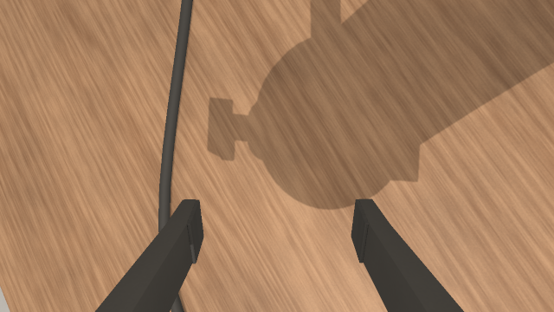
[request] Pixel x=82, y=162 is how far from pixel x=300, y=39? In millimetres, please.
[reply] 162 mm
[request] Is it the case that pixel x=52, y=89 is closer to the camera than pixel x=493, y=139?
[reply] no
[request] Pixel x=327, y=48 — depth? In millimetres, please.
[reply] 178 mm
